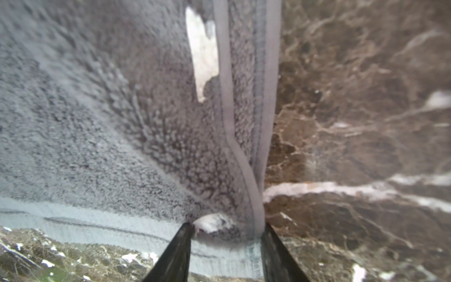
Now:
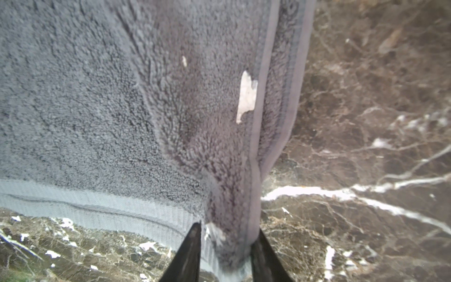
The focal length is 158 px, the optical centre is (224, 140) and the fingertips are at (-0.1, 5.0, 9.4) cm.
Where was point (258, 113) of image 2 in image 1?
[226, 76]
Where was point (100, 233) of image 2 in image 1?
[81, 244]
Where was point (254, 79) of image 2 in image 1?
[208, 19]
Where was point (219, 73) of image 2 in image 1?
[148, 20]
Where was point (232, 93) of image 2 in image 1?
[179, 53]
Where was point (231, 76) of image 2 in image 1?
[167, 21]
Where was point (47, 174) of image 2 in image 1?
out of view
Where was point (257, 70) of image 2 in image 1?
[209, 2]
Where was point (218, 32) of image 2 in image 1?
out of view
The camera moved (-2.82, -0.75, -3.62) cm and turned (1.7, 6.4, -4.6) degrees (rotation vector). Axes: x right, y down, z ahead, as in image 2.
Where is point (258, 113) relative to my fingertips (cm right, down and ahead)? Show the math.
Match in image 1: (226, 76)
Lens distortion: small
Without the rotation = (226, 76) rotated by (-1.7, -6.4, 4.6) degrees = (213, 81)
Disparity in x = 213 - 258 = -45 px
Pixels from centre = 213 - 224 = -11 px
Depth = (focal length · move right - pixels from centre · move ahead) / disparity = (158 · (-2.82) - (-11) · (-3.62)) / (-45) = (-445.56 - 39.82) / (-45) = -485.38 / (-45) = 10.8 cm
Right of the camera = (x - centre x) · depth / focal length = (258 - 224) · 10.8 / 158 = 2.3 cm
Down from the camera = (y - centre y) · depth / focal length = (113 - 140) · 10.8 / 158 = -1.8 cm
From the fingertips = (right, down, depth) - fingertips = (2.3, -1.8, 10.8) - (-0.1, 5.0, 9.4) = (2.4, -6.8, 1.4) cm
Between the fingers? no
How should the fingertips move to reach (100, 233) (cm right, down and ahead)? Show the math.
Match in image 1: (81, 244)
Lens distortion: small
Without the rotation = (81, 244) rotated by (-1.7, -6.4, 4.6) degrees = (32, 250)
Disparity in x = 32 - 100 = -68 px
Pixels from centre = 32 - 224 = -192 px
Depth = (focal length · move right - pixels from centre · move ahead) / disparity = (158 · (-2.82) - (-192) · (-3.62)) / (-68) = (-445.56 - 695.04) / (-68) = -1140.6 / (-68) = 16.8 cm
Right of the camera ≈ -13.2 cm
Down from the camera ≈ 9.2 cm
From the fingertips = (right, down, depth) - fingertips = (-13.2, 9.2, 16.8) - (-0.1, 5.0, 9.4) = (-13.1, 4.2, 7.4) cm
Between the fingers? no
